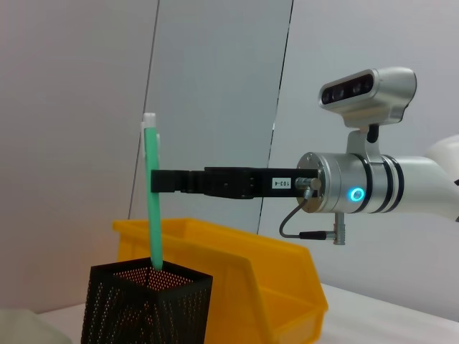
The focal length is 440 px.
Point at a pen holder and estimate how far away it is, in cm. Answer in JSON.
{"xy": [143, 304], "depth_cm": 31.2}
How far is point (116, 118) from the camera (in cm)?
57.0
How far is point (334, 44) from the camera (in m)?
0.89
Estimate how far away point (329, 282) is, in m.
0.88
